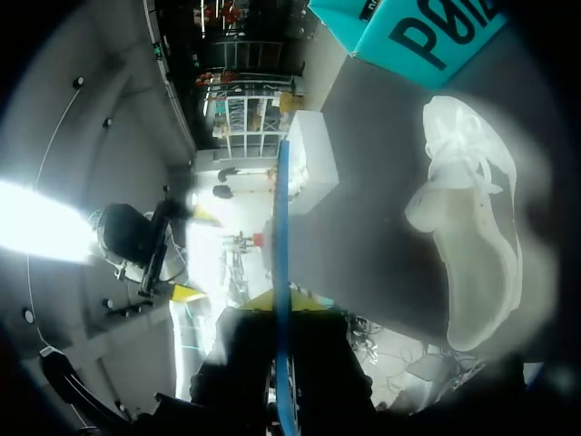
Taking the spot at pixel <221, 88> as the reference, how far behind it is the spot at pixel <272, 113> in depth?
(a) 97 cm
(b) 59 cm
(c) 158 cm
a
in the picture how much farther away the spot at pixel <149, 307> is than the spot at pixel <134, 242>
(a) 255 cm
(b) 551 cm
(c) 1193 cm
a
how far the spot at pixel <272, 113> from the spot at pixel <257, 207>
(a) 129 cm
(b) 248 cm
b
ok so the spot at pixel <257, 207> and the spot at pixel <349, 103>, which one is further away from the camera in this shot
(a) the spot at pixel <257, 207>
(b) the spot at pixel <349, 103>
a
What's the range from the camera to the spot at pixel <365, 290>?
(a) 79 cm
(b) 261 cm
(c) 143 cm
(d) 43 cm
d
